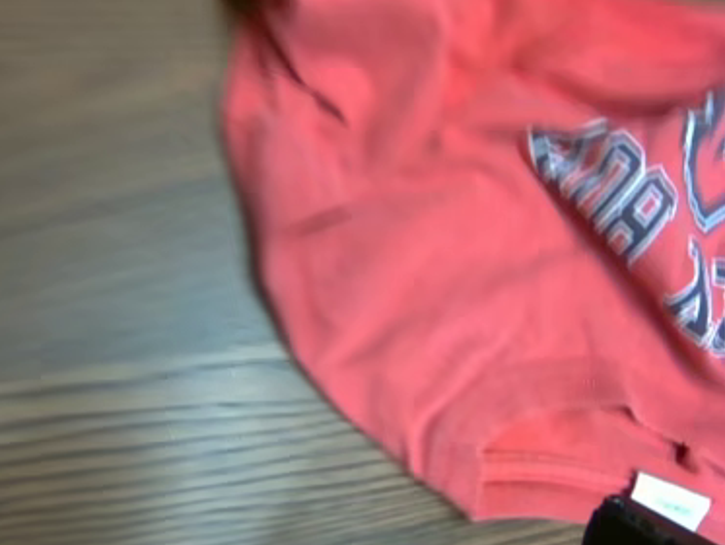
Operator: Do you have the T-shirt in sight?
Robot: Yes
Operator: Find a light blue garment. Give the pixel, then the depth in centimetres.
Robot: I don't see any light blue garment in this image.
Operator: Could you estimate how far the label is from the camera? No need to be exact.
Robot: 27 centimetres
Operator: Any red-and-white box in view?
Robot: No
